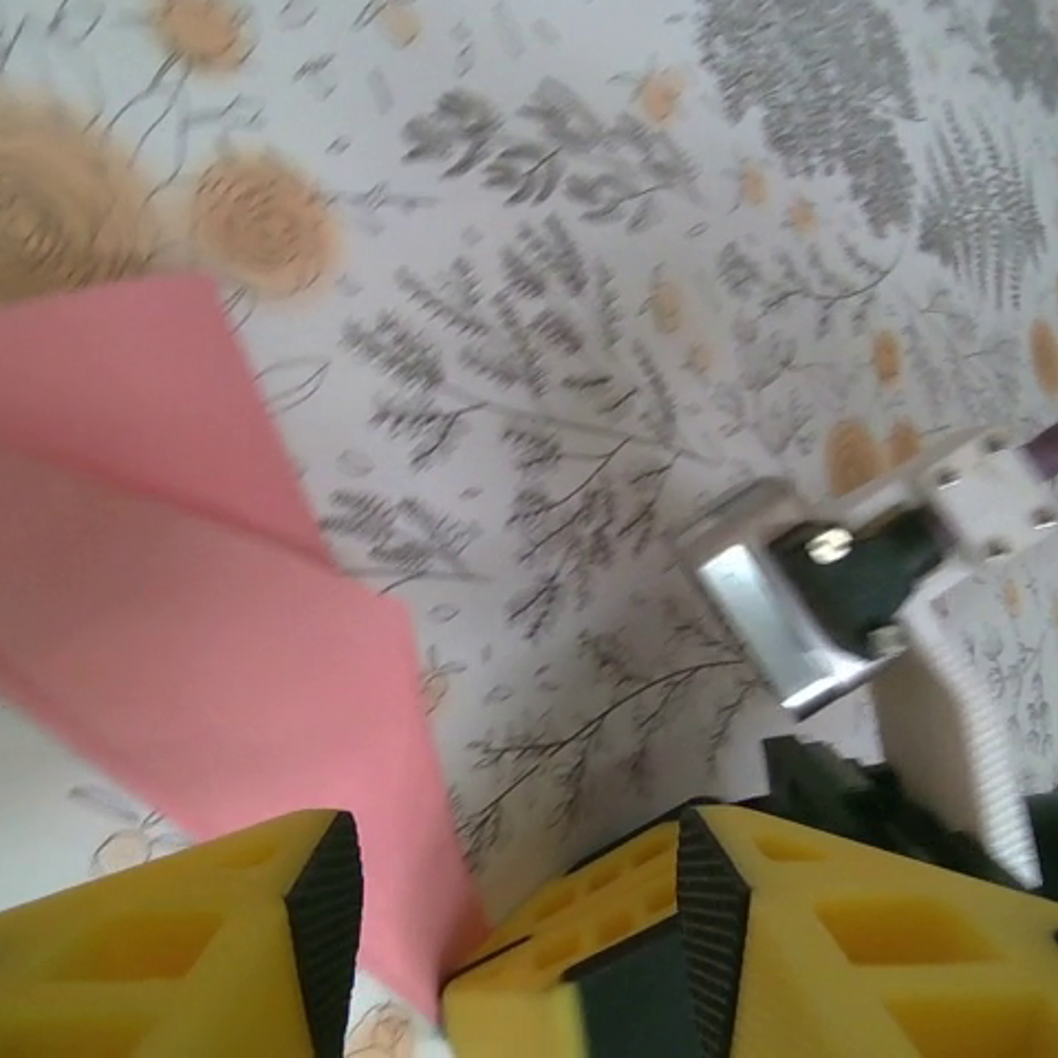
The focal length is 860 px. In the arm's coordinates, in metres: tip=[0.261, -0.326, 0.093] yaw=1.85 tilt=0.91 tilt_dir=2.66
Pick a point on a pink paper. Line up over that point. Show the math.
Pink paper: pixel (58, 474)
Where the gripper would land: (238, 782)
Error right in the image ≈ -0.032 m
Error up in the image ≈ 0.051 m
Image right, in the arm's axes = (cos(yaw), sin(yaw)) = (cos(1.85), sin(1.85)) = (-0.276, 0.961)
Image up, in the arm's axes = (-sin(yaw), cos(yaw)) = (-0.961, -0.276)
Move = error right * image right + error up * image up = -0.032 * (-0.276, 0.961) + 0.051 * (-0.961, -0.276) = (-0.040, -0.045) m
New position = tip + move = (0.261, -0.326) + (-0.040, -0.045) = (0.221, -0.371) m
Length of the move = sqrt((-0.040)^2 + (-0.045)^2) = 0.060 m
Lined up before the move (within 0.02 m)? 0.060 >= 0.02, so no
